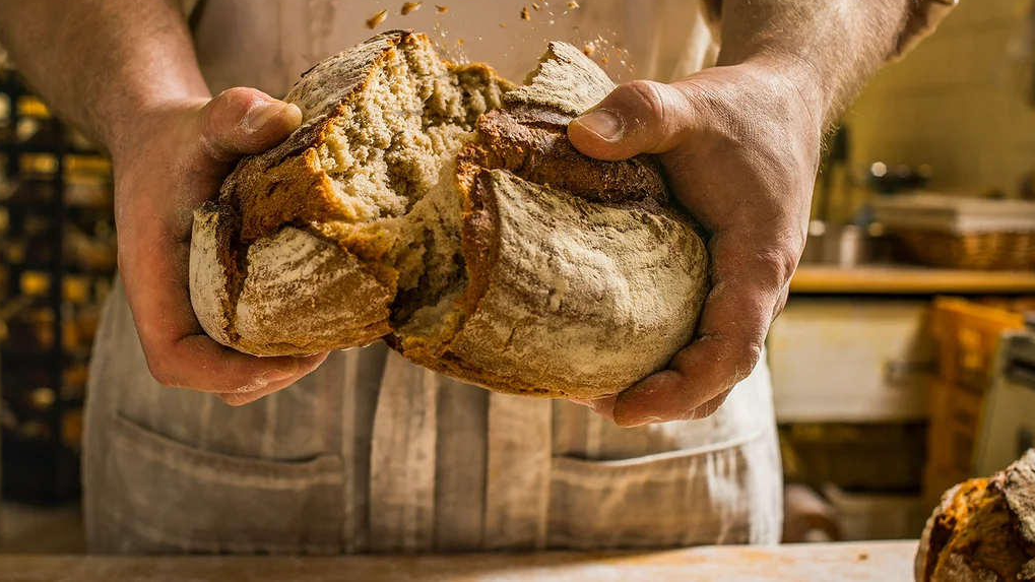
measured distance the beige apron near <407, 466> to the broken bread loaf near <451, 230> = 10.9 in
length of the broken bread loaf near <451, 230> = 8.8 in
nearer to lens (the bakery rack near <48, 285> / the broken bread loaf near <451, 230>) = the broken bread loaf
